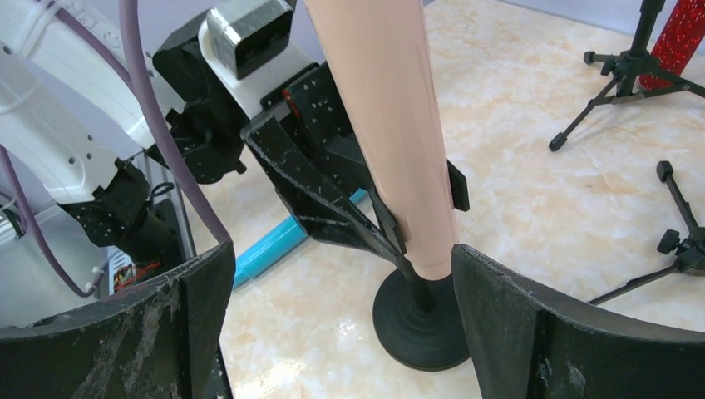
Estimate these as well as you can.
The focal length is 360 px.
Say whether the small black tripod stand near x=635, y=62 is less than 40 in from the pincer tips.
yes
